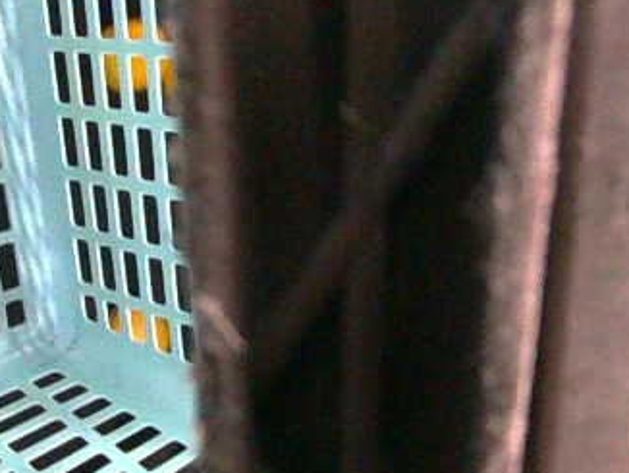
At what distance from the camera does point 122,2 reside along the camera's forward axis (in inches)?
11.71

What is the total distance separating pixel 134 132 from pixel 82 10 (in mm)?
55

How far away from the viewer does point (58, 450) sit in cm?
34.7

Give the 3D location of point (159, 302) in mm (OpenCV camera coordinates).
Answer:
(-66, 28, 331)

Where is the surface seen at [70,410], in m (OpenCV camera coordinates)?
(-0.106, 0.076, 0.333)

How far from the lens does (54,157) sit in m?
0.336

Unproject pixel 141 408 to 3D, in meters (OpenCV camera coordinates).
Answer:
(-0.075, 0.075, 0.333)

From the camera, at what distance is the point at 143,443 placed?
0.338 meters

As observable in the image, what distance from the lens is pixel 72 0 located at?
30.9cm

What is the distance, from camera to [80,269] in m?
0.347

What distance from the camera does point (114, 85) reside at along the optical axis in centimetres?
31.7

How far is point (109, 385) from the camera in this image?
0.348 metres

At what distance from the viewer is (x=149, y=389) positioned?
336 millimetres
